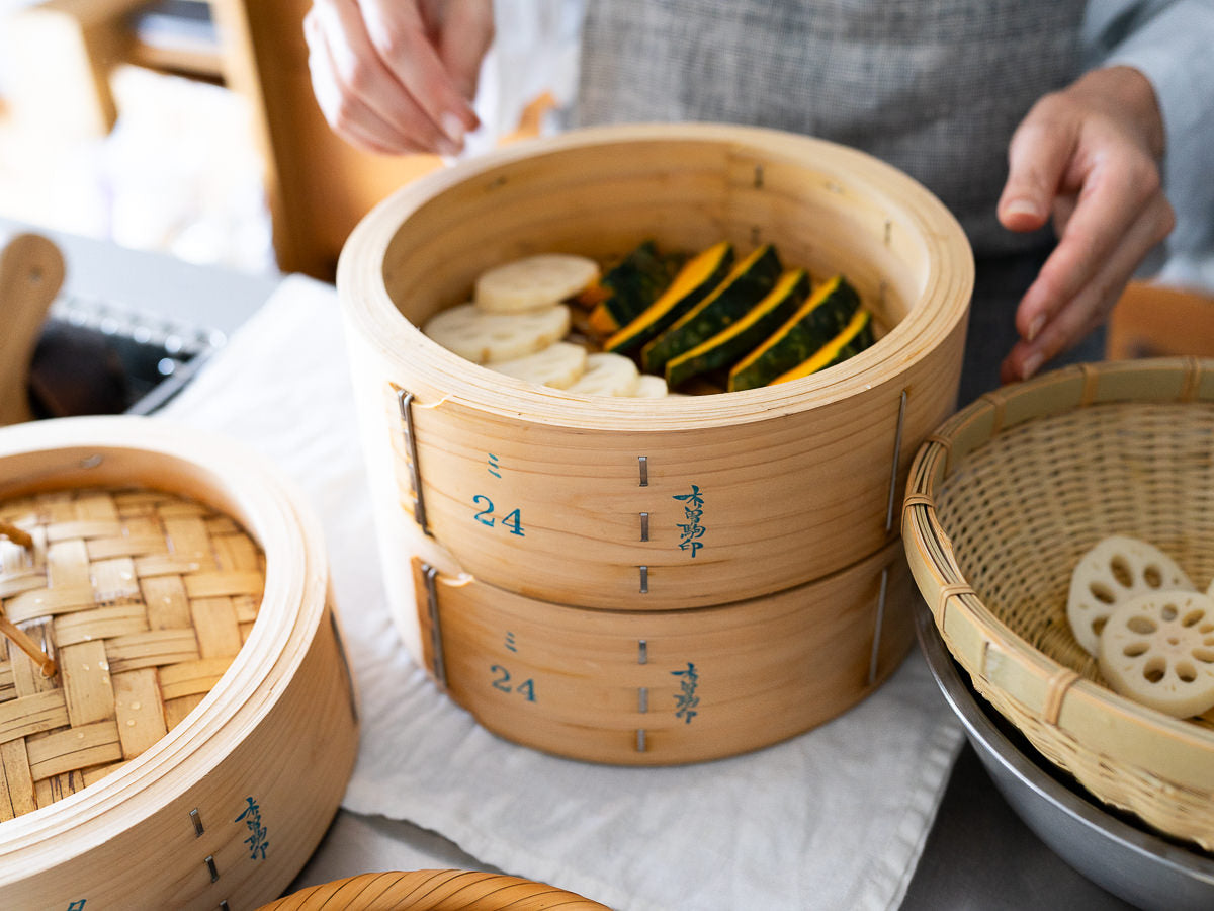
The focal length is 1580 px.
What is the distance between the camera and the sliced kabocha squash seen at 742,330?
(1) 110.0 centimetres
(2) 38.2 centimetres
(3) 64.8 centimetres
3

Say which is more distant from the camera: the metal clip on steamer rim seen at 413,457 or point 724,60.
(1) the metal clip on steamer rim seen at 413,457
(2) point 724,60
2

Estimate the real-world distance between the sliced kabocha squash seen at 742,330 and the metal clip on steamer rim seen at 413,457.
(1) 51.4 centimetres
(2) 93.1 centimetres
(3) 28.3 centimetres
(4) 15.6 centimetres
4

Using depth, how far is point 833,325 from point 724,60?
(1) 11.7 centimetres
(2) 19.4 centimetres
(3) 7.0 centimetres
2

